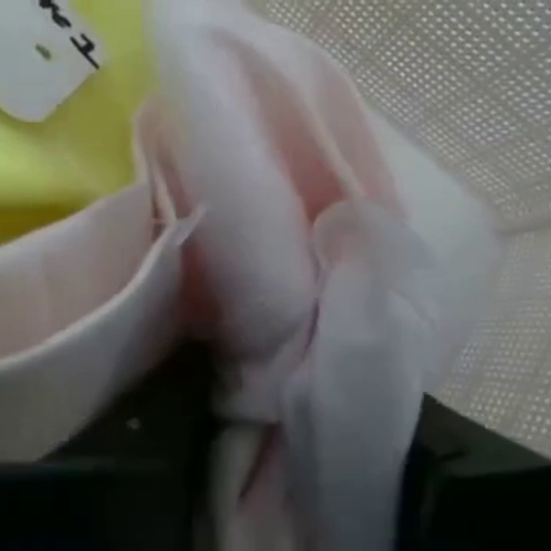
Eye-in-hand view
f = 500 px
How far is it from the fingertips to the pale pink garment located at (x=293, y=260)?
3.0 centimetres
